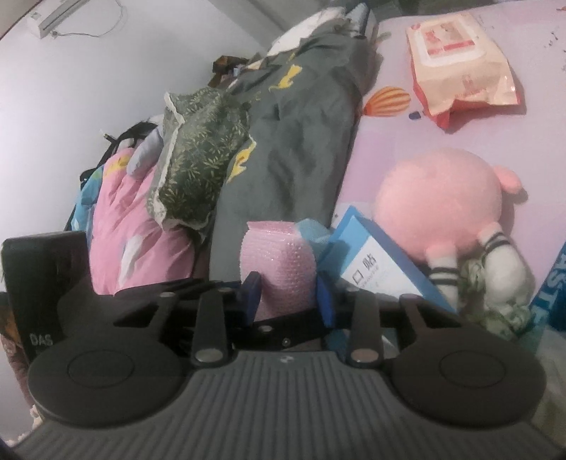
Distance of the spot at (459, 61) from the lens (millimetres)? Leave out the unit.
190
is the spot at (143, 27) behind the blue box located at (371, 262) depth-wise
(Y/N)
Y
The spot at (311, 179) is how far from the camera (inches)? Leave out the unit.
11.3
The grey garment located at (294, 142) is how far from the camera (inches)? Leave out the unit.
12.0
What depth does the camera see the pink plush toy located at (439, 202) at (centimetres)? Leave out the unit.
14.5
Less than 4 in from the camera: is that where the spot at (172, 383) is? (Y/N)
Y
